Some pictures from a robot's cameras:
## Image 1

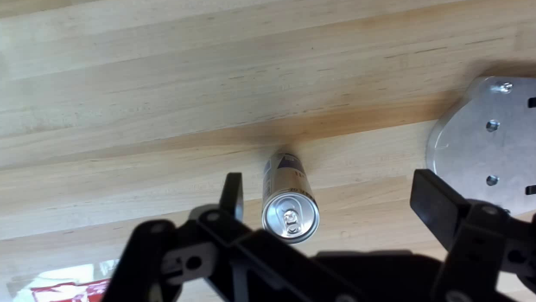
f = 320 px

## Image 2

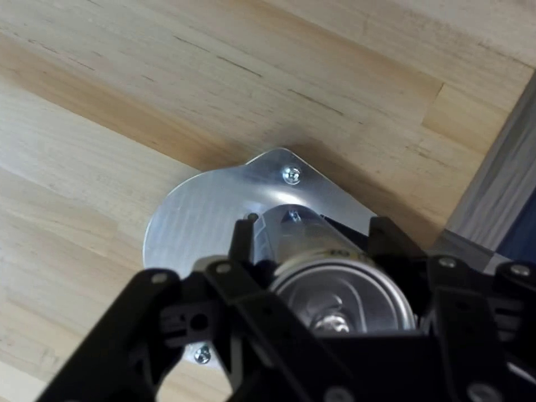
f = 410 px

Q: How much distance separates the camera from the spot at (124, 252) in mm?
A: about 327 mm
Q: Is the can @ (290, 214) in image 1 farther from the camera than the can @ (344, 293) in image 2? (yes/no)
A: yes
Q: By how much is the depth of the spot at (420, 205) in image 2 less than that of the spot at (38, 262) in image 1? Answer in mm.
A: 115 mm
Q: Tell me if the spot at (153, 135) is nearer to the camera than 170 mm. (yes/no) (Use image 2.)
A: no
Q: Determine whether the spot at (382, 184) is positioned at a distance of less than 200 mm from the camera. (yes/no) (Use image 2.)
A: no
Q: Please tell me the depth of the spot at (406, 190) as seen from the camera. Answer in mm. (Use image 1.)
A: about 411 mm
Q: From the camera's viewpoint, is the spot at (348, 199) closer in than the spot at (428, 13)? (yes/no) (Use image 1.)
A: no
